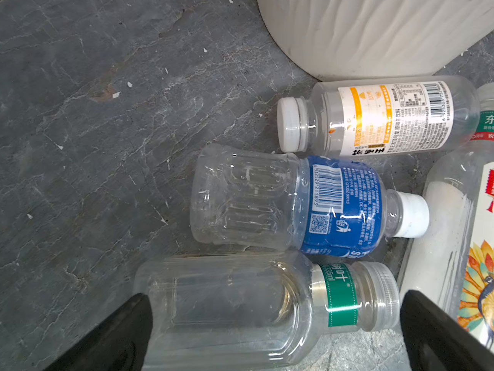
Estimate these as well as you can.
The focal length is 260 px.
Operator: If the picture stays fixed, which way must the frame move to put the white-capped bottle seen at (355, 119) in the centre, right or left?
Robot: Right
Operator: Suppose the frame were flipped horizontally; would the sunflower-label bottle seen at (467, 264) then be rightward of the white-capped bottle seen at (355, 119)?
Robot: No
Operator: Would the centre of the photo get closer to the sunflower-label bottle seen at (467, 264) if the sunflower-label bottle seen at (467, 264) were nudged slightly rightward?
Robot: No
